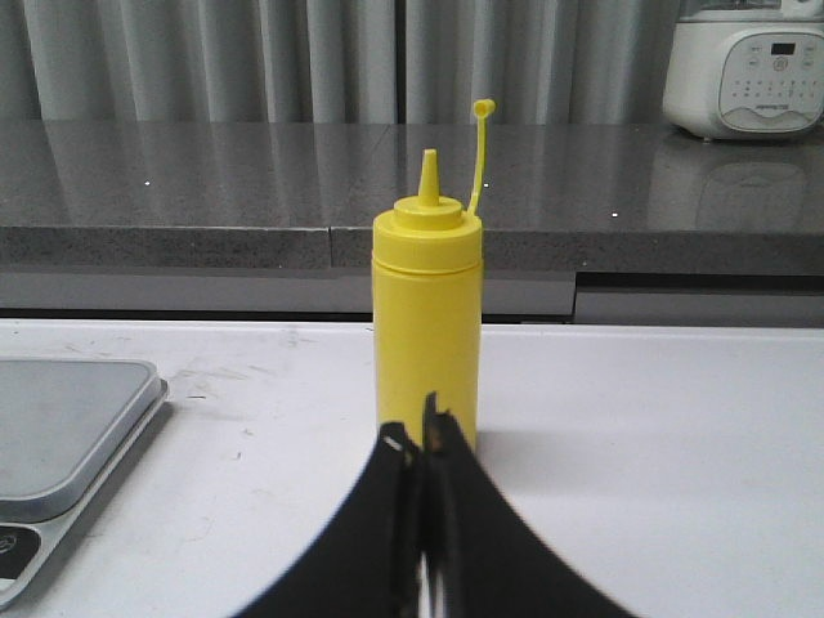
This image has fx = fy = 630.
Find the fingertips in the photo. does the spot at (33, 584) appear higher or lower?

lower

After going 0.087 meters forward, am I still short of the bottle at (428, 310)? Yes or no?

yes

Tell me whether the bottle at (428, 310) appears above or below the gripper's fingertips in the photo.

above

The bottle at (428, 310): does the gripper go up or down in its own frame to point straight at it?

down

